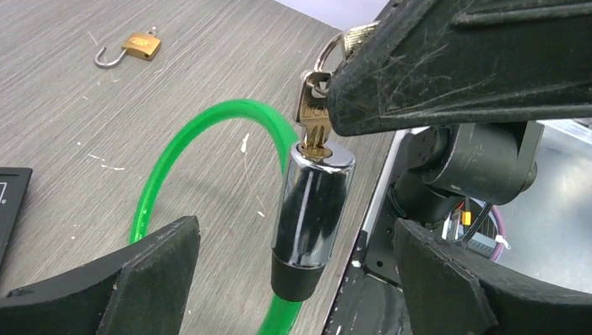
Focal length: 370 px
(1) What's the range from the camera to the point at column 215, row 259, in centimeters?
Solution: 32.5 cm
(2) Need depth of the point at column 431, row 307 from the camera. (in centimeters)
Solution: 10.5 cm
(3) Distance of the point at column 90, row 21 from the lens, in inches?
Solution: 18.7 in
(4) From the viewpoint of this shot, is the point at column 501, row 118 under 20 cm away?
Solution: yes
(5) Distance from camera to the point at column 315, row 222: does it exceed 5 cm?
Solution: yes
